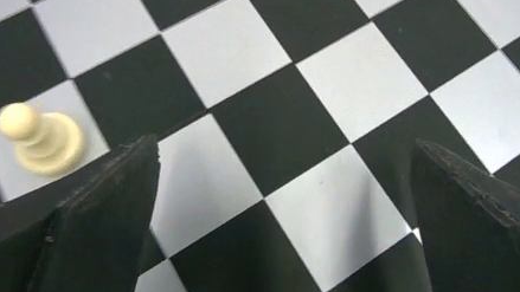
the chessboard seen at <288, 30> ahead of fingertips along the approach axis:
6 centimeters
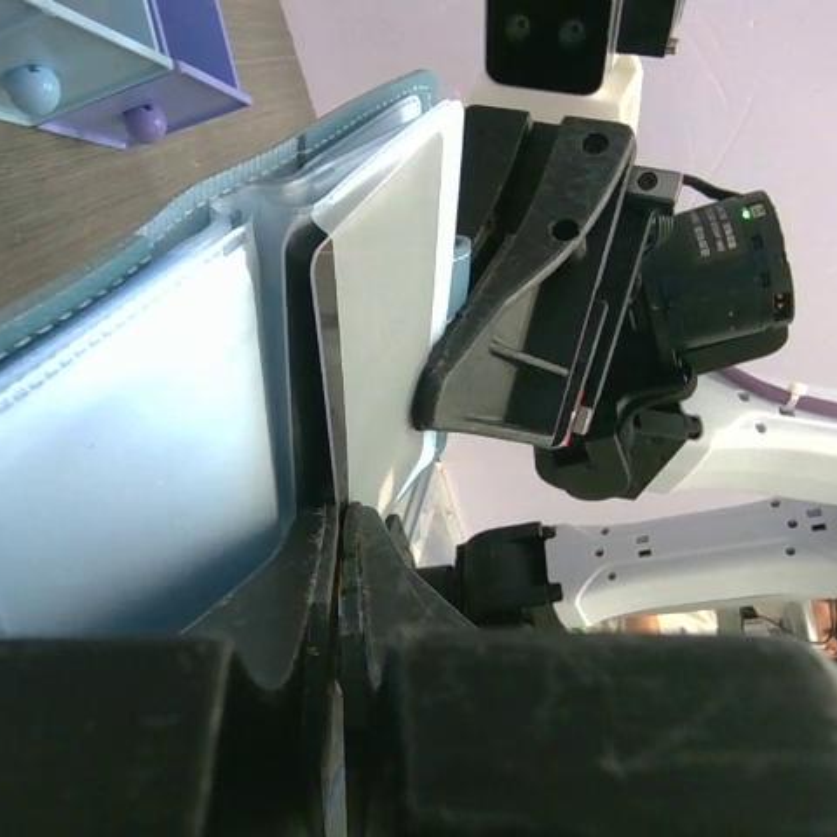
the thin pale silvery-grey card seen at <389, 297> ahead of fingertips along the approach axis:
3 centimeters
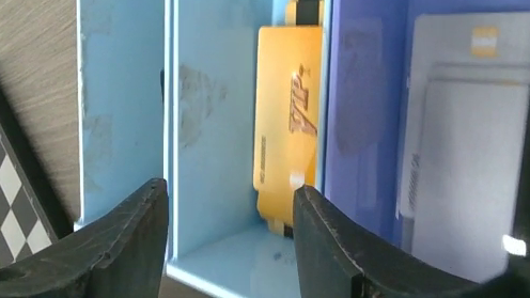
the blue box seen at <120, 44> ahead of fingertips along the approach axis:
12 centimeters
